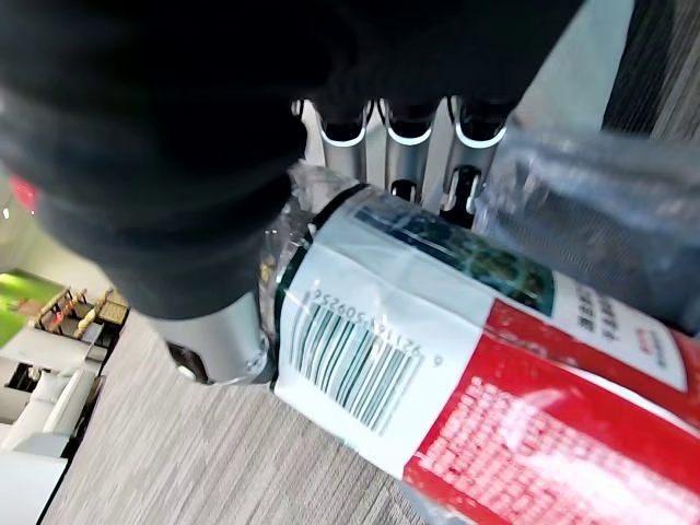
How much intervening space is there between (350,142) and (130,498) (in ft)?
4.342

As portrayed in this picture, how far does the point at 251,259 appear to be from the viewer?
0.068m

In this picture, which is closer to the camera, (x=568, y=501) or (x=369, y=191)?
(x=568, y=501)

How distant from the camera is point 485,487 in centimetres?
7.6

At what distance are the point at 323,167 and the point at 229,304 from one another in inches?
1.97

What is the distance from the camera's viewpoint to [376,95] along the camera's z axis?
63 mm

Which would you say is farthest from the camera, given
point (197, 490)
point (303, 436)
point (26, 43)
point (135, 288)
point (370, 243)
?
point (197, 490)

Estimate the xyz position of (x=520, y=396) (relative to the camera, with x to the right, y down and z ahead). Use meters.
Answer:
(0.038, 0.024, 0.070)

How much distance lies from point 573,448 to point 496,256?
0.044m

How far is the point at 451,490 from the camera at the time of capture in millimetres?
79

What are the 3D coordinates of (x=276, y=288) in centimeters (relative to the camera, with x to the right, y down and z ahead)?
(-1.4, 0.2, 8.2)

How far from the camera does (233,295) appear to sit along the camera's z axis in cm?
7.0

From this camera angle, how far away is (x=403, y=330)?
76 millimetres

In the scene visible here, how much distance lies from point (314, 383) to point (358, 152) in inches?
4.17

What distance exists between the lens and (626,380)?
0.222ft

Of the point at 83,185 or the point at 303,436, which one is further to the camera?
the point at 303,436

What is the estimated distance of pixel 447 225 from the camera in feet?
0.303

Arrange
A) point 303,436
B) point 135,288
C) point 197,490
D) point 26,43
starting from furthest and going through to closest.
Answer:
1. point 197,490
2. point 303,436
3. point 135,288
4. point 26,43

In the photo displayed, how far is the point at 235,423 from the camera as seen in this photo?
77.7 centimetres

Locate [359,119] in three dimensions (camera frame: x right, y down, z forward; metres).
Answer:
(0.010, -0.062, 0.134)

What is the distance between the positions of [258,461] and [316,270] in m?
0.689
